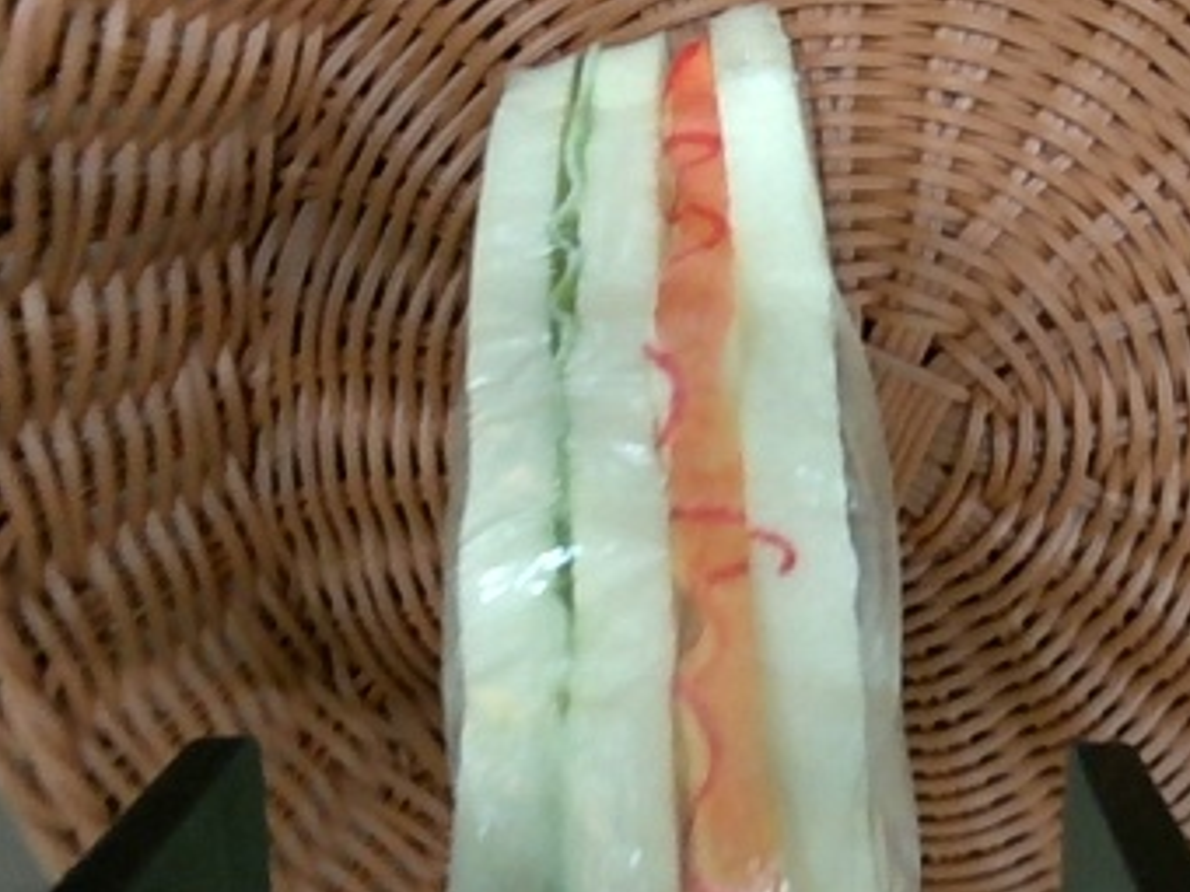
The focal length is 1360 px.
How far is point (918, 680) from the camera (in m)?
0.248
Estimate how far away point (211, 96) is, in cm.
21.3
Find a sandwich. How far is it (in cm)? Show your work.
Location: (673, 627)
Opposite edges: (453, 578), (894, 578)
Span in pixels = 894 - 453 = 441 px
Actual span ≈ 5.3 cm
Depth = focal length * actual span / span in pixels = 1360 * 5.3 / 441 = 16.3 cm
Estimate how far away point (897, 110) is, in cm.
22.4
